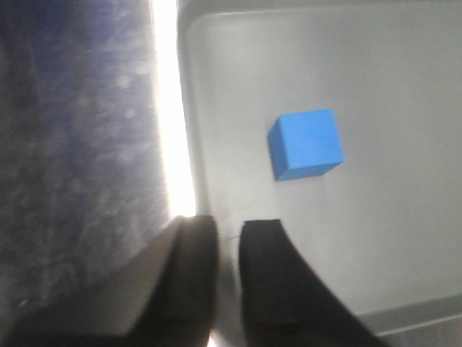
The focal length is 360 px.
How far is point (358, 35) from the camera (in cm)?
28.1
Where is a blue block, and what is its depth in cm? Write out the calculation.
Position in the image: (304, 140)
Endpoints: (270, 149), (339, 139)
Size in the image = √((339 - 270)² + (149 - 139)²) = 70 px
Physical size ≈ 4.5 cm
Depth = focal length · physical size / size in the image = 360 · 4.5 / 70 = 23.1 cm
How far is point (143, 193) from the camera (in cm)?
23.3
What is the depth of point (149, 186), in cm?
23.5
